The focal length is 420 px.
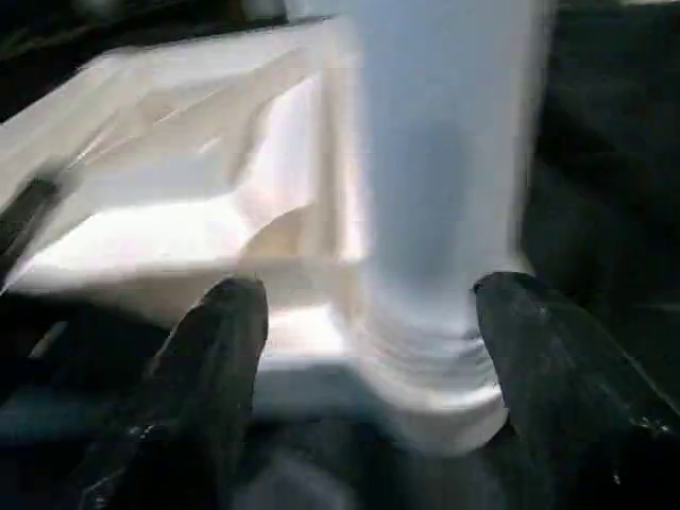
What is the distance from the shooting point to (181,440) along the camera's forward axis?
55 millimetres

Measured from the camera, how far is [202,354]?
68mm

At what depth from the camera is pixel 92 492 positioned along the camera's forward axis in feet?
0.16

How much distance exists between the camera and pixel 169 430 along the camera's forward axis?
0.06m

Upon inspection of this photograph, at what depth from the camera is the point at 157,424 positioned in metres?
0.06

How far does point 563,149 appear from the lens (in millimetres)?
253

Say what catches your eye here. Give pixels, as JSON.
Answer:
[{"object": "upright leg", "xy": [437, 158]}]
